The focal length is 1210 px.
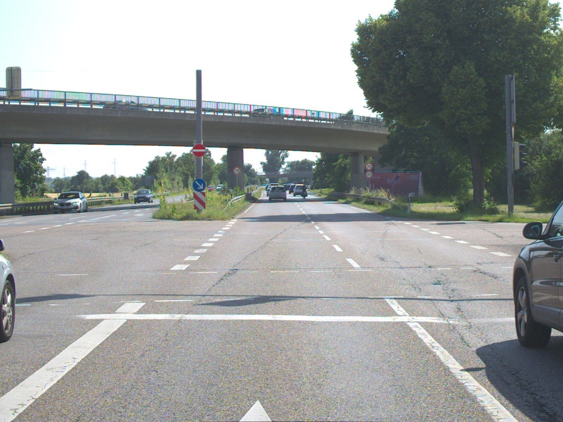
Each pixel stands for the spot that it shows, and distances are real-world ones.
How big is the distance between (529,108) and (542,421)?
52.8 metres

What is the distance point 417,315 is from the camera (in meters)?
14.1

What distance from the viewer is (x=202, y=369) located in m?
9.94

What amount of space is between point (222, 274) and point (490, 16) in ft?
142

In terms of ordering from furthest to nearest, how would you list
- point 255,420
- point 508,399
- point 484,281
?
point 484,281 → point 508,399 → point 255,420

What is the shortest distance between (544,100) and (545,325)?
4985 centimetres

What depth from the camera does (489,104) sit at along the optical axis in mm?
59308

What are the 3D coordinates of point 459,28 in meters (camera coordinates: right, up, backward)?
(8.94, 9.14, -60.64)

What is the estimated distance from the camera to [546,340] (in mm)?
11021

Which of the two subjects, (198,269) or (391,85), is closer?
(198,269)

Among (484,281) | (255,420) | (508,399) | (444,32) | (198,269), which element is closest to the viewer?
(255,420)

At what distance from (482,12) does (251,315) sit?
49.1 meters

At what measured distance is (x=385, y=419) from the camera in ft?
25.6

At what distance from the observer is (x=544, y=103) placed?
192ft

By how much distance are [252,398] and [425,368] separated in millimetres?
2044

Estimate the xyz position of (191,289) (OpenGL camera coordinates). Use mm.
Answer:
(-1277, -1110, -17226)

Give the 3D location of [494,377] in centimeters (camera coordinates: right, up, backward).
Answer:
(169, -131, -954)

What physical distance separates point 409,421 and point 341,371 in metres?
2.07

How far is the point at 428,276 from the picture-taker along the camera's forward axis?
794 inches

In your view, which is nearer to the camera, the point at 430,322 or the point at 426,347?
the point at 426,347

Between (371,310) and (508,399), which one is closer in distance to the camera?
(508,399)

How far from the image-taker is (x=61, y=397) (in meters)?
8.46

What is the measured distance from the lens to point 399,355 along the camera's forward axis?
1078cm
